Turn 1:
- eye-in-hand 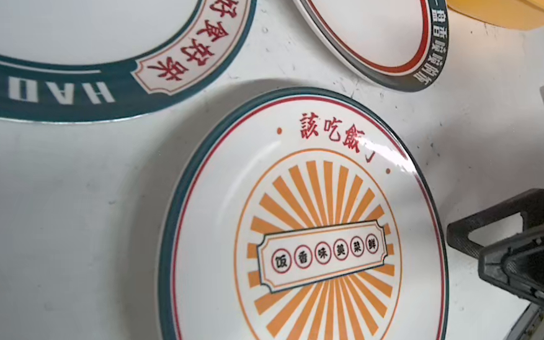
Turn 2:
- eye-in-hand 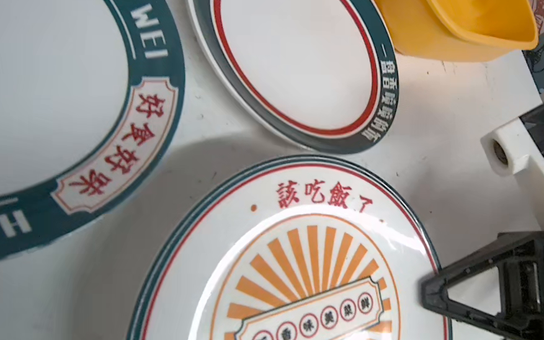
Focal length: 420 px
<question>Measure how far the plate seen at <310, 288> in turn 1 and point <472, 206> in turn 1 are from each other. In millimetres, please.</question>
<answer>184</answer>
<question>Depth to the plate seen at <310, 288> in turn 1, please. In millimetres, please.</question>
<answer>218</answer>
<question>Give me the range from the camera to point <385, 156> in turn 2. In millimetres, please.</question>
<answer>337</answer>
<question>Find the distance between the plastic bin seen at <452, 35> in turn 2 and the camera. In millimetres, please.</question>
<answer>329</answer>
